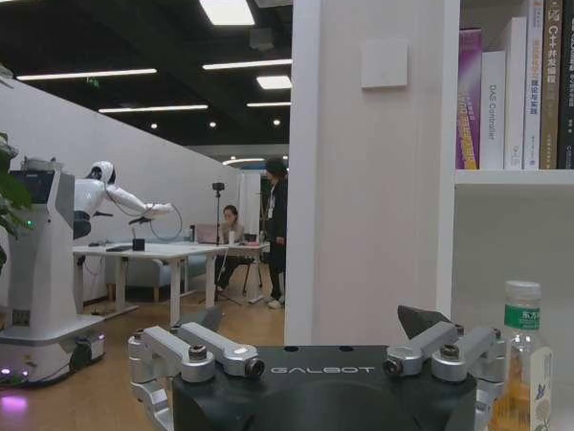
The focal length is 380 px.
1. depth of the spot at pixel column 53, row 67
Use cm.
It's 657.2 cm away.
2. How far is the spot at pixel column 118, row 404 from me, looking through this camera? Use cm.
Maybe 196.5 cm.
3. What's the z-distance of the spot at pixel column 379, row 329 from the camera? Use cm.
72.1 cm.
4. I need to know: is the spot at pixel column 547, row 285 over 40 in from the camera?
nope
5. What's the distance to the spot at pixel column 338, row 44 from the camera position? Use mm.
Its depth is about 752 mm.
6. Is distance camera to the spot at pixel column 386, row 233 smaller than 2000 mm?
yep
